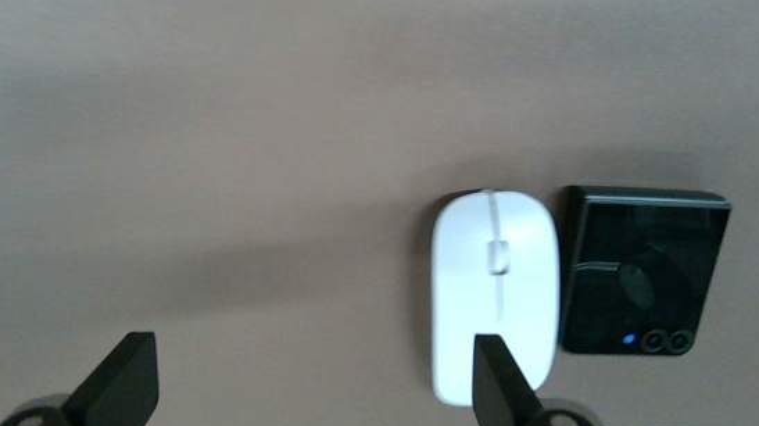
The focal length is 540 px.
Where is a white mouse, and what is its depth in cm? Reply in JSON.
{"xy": [493, 254], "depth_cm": 23.7}
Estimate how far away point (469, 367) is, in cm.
25.3
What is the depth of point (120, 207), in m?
0.24
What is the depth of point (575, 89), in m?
0.24
